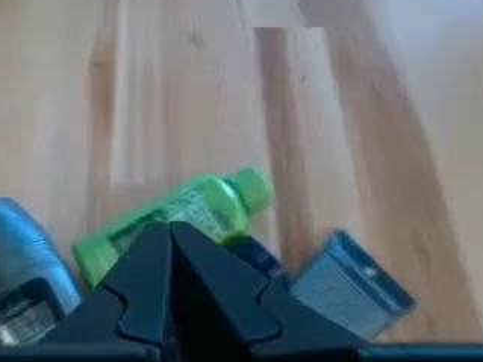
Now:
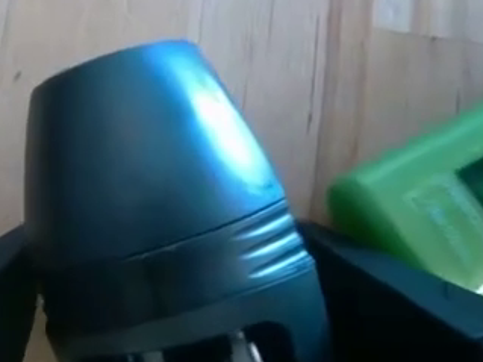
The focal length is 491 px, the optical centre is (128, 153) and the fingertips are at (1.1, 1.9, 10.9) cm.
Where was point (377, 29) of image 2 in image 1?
[113, 184]
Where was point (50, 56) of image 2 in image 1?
out of view
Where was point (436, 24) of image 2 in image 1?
[139, 180]
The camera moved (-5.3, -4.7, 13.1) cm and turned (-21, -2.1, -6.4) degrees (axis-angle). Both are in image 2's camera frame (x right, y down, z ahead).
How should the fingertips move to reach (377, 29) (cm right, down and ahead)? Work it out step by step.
In image 1: (113, 184)
Lens distortion: small
With the camera's turn undone = (113, 184) rotated by (21, 2.1, 6.4) degrees = (138, -1)
Parallax in x = 138 - 377 = -239 px
Pixels from centre = 138 - 128 = 10 px
Depth = (focal length * move right - pixels from centre * move ahead) / parallax = (491 * (-5.3) - 10 * 13.1) / (-239) = (-2602.3 - 131) / (-239) = -2733.3 / (-239) = 11.4 cm
Right of the camera = (x - centre x) * depth / focal length = (377 - 128) * 11.4 / 491 = 5.8 cm
Down from the camera = (y - centre y) * depth / focal length = (29 - 153) * 11.4 / 491 = -2.9 cm
Offset = (right, down, depth) - fingertips = (5.8, -2.9, 11.4) - (1.1, 1.9, 10.9) = (4.7, -4.8, 0.5) cm
Between the fingers? no
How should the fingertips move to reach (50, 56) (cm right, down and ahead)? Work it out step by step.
In image 1: out of view, so can't triangulate
Depth by eye ~ 11.3 cm
Right of the camera = (x - centre x) * depth / focal length = (50 - 128) * 11.3 / 491 = -1.8 cm
Down from the camera = (y - centre y) * depth / focal length = (56 - 153) * 11.3 / 491 = -2.2 cm
Offset = (right, down, depth) - fingertips = (-1.8, -2.2, 11.3) - (1.1, 1.9, 10.9) = (-2.9, -4.1, 0.4) cm
Between the fingers? no
